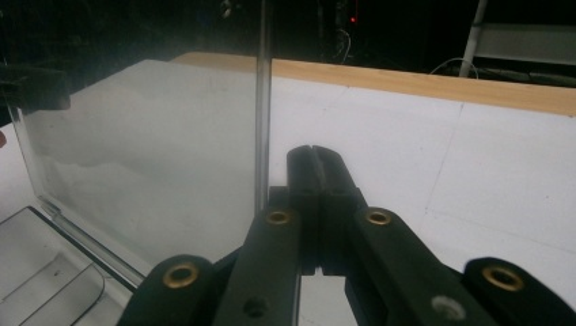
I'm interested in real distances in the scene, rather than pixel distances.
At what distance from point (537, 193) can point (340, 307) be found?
0.498ft

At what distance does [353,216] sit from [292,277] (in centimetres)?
2.5

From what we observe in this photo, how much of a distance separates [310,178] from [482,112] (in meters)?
0.255

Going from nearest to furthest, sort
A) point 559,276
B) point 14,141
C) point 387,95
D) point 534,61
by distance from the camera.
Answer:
1. point 559,276
2. point 387,95
3. point 14,141
4. point 534,61

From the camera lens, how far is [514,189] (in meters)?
0.196

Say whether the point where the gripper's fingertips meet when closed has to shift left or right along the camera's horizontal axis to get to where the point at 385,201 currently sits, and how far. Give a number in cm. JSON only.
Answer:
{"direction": "right", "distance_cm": 5.9}

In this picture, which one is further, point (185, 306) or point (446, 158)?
point (446, 158)

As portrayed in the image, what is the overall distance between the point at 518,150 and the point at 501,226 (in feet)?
0.271

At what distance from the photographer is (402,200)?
0.663 feet

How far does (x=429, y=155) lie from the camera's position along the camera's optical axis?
9.20 inches

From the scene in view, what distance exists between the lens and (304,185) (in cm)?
8.3

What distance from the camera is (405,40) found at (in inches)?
57.93

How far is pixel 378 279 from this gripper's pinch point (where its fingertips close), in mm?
57

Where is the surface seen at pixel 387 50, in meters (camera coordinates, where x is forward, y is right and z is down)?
(1.590, 0.547, -0.612)

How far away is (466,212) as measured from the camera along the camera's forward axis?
187 millimetres

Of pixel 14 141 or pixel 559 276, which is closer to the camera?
pixel 559 276

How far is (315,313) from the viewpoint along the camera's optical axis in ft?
0.500

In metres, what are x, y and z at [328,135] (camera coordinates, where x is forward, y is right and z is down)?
(0.274, 0.038, -0.027)

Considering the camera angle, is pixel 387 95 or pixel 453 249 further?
pixel 387 95

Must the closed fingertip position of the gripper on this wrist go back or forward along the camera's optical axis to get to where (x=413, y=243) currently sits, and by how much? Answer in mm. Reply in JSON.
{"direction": "back", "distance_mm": 50}

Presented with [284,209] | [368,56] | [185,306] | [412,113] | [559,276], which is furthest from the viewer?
[368,56]

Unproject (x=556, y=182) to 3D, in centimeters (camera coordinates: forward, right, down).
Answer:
(19.5, 18.0, 1.3)

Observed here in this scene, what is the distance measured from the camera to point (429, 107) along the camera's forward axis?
11.23 inches

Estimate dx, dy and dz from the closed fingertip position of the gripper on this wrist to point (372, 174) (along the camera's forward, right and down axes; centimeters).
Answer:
(11.3, 5.7, 0.0)

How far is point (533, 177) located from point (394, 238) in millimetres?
201

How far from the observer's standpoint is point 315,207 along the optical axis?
0.262 feet

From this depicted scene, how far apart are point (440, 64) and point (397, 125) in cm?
143.8
